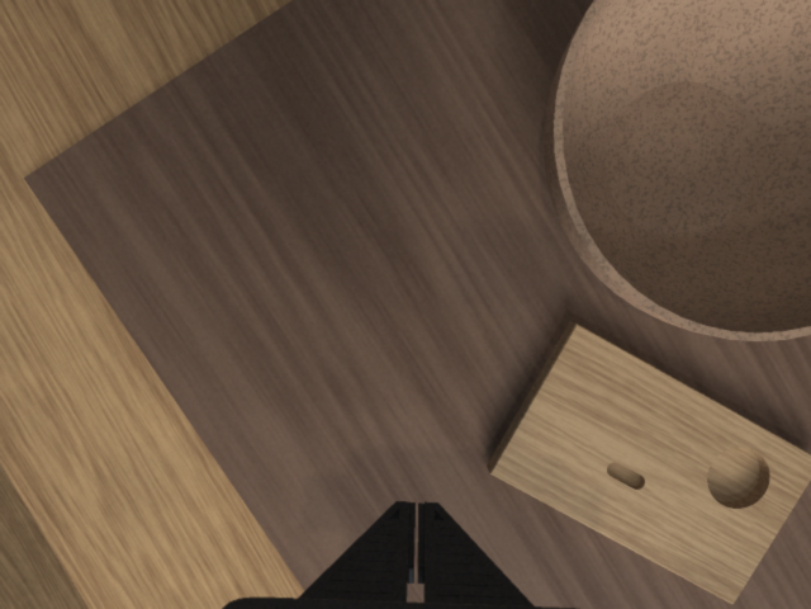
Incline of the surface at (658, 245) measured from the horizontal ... 31 degrees
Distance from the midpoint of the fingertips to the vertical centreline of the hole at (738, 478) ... 14 cm
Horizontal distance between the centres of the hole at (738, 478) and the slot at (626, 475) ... 5 cm
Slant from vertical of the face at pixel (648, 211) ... 90 degrees
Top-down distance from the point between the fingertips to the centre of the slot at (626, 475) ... 9 cm
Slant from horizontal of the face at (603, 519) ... 0 degrees
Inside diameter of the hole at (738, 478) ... 3 cm
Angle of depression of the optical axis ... 86 degrees
